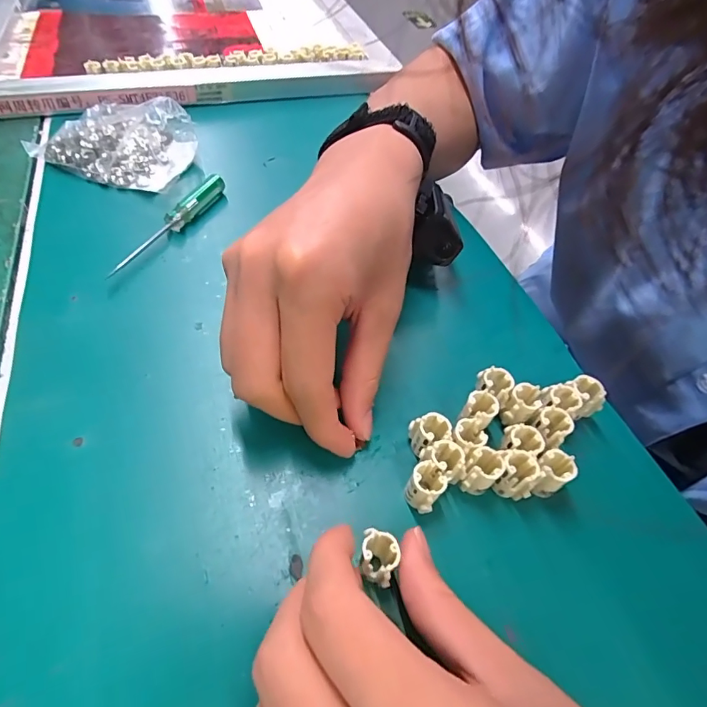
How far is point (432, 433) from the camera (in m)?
0.21
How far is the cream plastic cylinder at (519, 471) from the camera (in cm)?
20.3
